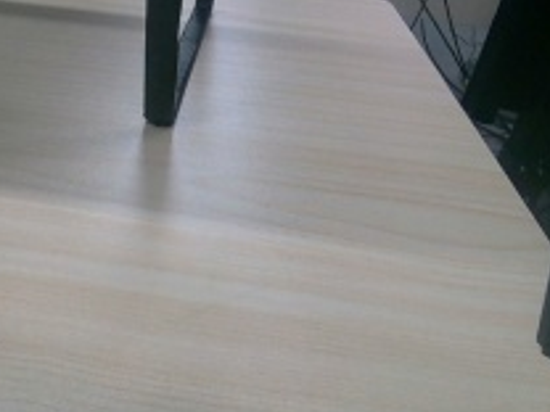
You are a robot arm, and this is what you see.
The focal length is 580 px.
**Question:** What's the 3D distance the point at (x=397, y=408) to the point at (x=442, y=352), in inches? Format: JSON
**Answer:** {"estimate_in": 1.0}

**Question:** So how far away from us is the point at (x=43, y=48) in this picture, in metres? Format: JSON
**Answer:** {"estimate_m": 0.291}

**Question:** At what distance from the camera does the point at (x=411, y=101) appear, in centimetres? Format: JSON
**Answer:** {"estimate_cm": 29.5}

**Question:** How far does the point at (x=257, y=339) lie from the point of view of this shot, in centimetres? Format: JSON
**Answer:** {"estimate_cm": 14.9}

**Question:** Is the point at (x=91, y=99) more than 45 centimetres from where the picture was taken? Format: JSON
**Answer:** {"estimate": false}

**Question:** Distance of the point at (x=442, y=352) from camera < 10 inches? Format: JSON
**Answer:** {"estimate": true}

